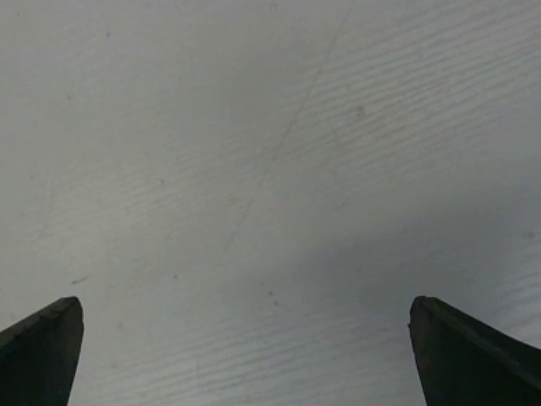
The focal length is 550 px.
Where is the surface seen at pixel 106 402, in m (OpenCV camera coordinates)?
(-0.078, 0.095, 0.255)

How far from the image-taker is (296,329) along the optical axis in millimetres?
222

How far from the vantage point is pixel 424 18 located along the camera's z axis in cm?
19.7

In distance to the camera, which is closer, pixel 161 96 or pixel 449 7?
pixel 449 7

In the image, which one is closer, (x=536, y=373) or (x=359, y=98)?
(x=536, y=373)

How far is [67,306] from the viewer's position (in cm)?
13.8

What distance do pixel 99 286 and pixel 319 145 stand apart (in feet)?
0.397

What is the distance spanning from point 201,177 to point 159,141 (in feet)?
0.081

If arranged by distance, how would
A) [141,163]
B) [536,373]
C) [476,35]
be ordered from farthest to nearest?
1. [141,163]
2. [476,35]
3. [536,373]

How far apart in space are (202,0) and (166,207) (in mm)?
86

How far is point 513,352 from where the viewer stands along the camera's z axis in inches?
3.95

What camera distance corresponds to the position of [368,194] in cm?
20.9

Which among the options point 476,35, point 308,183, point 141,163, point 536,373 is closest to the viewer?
point 536,373

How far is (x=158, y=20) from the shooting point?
230 mm

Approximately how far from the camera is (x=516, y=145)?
7.53 inches

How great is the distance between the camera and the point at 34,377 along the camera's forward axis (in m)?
0.114

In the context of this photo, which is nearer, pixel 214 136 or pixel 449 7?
pixel 449 7

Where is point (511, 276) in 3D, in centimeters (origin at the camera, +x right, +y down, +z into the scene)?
(8.5, 2.6, 19.5)

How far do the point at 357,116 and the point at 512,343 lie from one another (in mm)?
119

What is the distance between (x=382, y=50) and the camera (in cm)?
20.3

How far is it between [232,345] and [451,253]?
0.320 feet

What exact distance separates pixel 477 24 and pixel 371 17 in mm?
36

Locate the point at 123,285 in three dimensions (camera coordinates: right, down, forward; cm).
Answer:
(-6.7, 3.7, 24.6)
